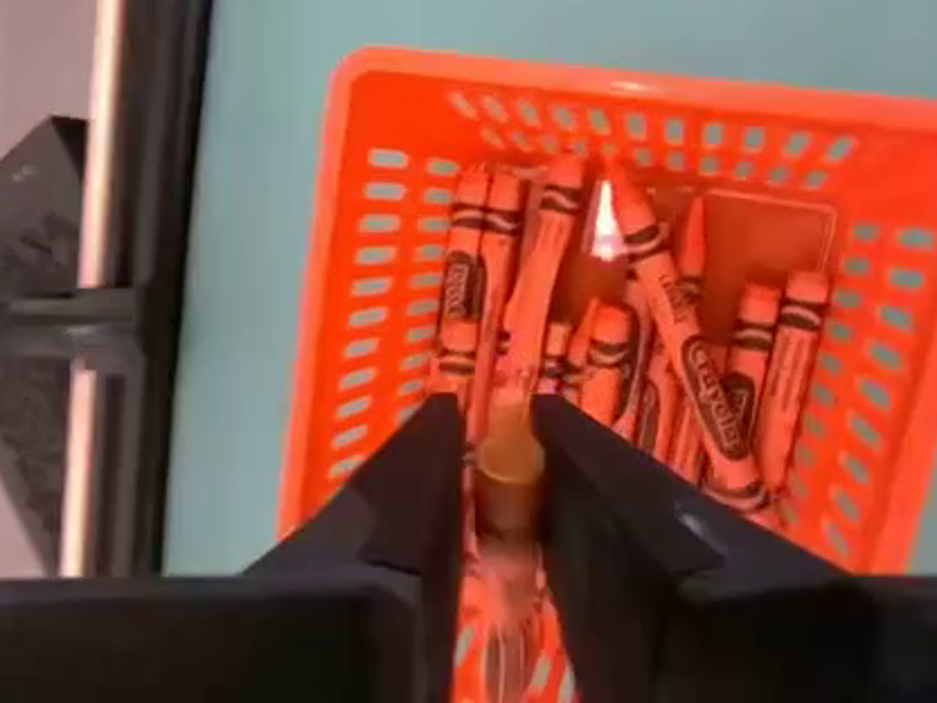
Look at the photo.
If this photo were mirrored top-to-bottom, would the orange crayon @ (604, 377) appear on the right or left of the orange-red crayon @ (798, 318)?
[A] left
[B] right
A

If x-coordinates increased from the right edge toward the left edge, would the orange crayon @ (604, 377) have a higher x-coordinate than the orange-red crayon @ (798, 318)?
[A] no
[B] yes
B

